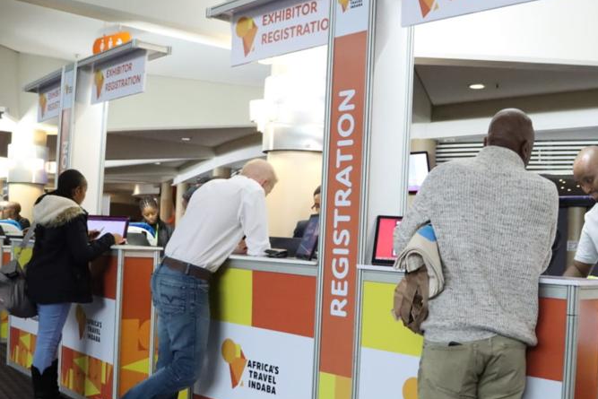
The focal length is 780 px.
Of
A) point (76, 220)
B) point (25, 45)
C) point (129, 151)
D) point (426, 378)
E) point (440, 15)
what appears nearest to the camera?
point (426, 378)

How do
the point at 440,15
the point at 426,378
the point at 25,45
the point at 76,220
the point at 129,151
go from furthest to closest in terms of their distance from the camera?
the point at 129,151
the point at 25,45
the point at 76,220
the point at 440,15
the point at 426,378

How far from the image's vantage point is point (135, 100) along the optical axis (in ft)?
49.9

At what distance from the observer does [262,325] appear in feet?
11.8

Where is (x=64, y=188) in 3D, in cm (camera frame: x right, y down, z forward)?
(-141, -6, 478)

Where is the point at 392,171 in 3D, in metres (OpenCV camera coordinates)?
(0.40, -0.12, 3.33)

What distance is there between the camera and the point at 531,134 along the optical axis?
239cm

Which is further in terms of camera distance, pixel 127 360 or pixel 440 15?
pixel 127 360

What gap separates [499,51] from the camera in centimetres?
871

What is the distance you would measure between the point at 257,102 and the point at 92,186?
2.12 meters

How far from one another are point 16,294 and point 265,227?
2.03m

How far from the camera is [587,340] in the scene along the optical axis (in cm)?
237

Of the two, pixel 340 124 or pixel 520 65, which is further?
pixel 520 65

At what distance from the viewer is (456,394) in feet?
7.32

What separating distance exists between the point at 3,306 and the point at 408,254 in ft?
11.1

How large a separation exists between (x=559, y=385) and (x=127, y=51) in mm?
5294

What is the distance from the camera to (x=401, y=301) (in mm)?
2357

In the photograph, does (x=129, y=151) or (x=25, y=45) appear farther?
(x=129, y=151)

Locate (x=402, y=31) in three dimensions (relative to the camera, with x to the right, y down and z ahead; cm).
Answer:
(45, -73, 340)

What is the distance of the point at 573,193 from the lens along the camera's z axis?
16.4 metres

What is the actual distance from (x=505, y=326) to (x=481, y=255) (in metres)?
0.21

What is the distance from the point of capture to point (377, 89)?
3.28 metres

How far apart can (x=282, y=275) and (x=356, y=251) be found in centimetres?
47
